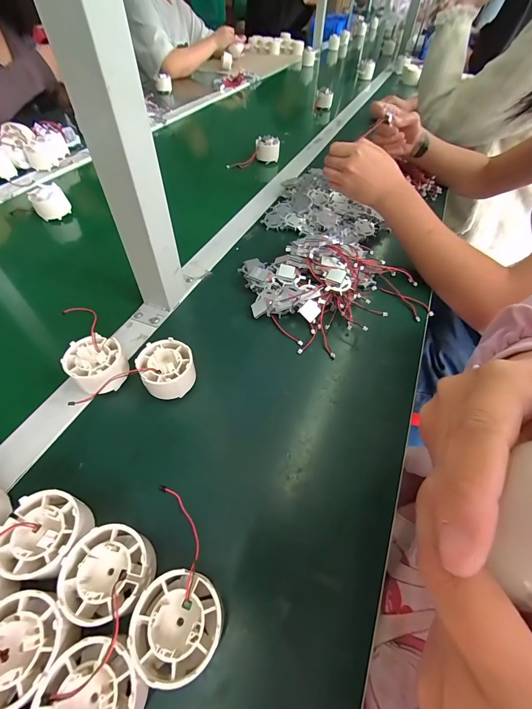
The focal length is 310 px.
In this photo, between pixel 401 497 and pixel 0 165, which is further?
pixel 0 165

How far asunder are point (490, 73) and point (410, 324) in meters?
0.66

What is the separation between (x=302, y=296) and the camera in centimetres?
37.9

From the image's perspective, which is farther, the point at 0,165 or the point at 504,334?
the point at 0,165

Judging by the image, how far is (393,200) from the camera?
43.2 cm

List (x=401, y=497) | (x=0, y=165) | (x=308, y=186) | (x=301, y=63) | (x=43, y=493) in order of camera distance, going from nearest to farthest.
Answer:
1. (x=43, y=493)
2. (x=401, y=497)
3. (x=308, y=186)
4. (x=0, y=165)
5. (x=301, y=63)

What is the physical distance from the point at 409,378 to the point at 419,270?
18.8cm

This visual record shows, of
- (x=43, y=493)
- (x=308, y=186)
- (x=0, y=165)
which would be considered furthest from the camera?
(x=0, y=165)

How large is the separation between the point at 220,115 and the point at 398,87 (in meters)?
0.78

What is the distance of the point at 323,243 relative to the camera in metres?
0.40

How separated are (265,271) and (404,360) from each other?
0.669 feet

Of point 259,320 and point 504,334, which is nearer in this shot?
point 504,334

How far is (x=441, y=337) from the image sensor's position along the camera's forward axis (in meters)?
0.59

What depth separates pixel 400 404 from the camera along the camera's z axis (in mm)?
337

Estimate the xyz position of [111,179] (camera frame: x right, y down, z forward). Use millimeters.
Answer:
(-138, -157, 276)

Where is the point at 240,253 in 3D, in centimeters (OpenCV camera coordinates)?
(-3.8, -15.5, 47.3)

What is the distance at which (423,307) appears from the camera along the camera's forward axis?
15.91 inches

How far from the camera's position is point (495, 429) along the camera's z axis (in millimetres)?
99

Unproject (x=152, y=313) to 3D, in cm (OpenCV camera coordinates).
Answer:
(-14.1, -5.1, 38.3)

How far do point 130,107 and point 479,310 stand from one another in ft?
1.46

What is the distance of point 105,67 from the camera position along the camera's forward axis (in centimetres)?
21.4

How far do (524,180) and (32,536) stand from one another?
89.7 centimetres

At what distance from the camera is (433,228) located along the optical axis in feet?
1.36
